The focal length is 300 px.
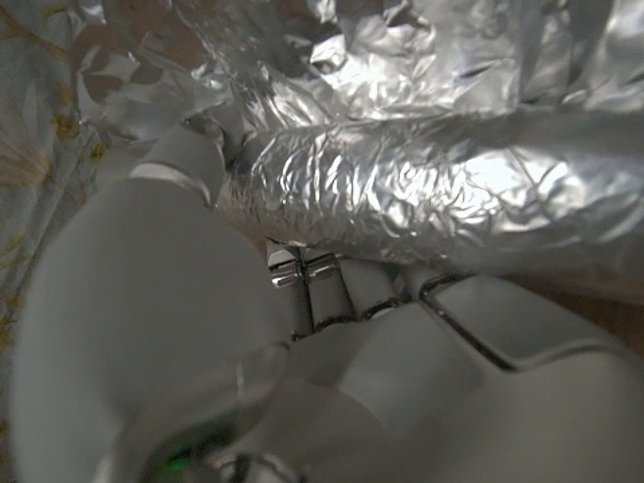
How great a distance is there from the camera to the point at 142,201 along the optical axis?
0.06 m

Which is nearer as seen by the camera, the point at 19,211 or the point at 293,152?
the point at 293,152

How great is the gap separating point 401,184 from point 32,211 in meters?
0.42

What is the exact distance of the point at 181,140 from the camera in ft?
0.30

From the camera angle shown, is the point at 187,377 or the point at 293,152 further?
the point at 293,152

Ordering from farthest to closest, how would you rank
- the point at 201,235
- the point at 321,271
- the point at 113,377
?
the point at 321,271 → the point at 201,235 → the point at 113,377

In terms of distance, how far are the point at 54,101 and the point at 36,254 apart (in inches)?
6.53

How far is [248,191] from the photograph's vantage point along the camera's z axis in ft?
0.36

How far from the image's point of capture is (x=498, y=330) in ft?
0.21

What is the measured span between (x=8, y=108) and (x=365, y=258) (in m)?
0.42

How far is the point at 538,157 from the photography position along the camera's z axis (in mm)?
67

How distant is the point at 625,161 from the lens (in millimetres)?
60

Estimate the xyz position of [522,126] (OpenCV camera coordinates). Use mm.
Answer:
(44, -23, 71)

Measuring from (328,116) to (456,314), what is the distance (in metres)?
0.07

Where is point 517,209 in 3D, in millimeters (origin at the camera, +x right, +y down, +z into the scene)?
(43, -6, 70)

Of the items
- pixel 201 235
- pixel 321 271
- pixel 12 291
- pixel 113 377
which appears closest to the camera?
pixel 113 377

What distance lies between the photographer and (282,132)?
10.4cm

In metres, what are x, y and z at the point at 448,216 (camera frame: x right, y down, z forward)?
(0.031, -0.006, 0.077)

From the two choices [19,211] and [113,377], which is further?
[19,211]

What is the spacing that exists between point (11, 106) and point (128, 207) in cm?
39.9

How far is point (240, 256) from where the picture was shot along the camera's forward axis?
65 mm

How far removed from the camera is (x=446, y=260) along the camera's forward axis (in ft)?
0.27

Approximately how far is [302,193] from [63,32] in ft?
1.44
